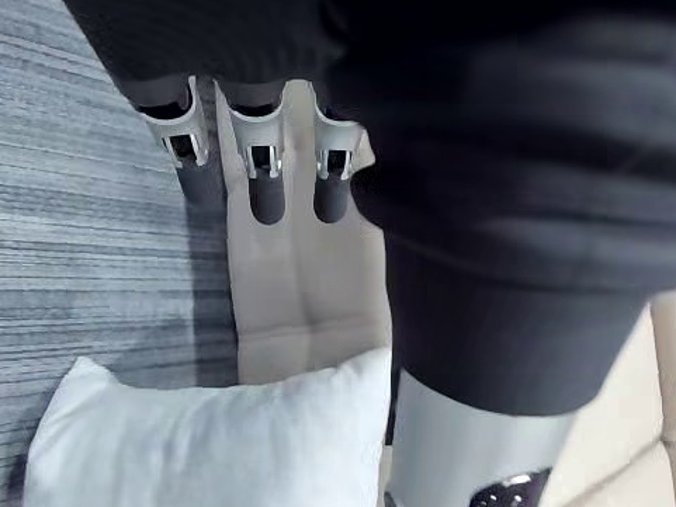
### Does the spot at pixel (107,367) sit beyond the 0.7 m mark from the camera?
No

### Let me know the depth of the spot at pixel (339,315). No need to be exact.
Roughly 0.45 m

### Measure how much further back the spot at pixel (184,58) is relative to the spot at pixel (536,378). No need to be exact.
Roughly 0.02 m

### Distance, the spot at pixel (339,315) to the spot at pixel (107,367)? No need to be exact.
Roughly 0.26 m

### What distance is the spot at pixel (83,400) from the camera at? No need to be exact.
Roughly 0.43 m

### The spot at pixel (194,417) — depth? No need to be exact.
Roughly 0.36 m

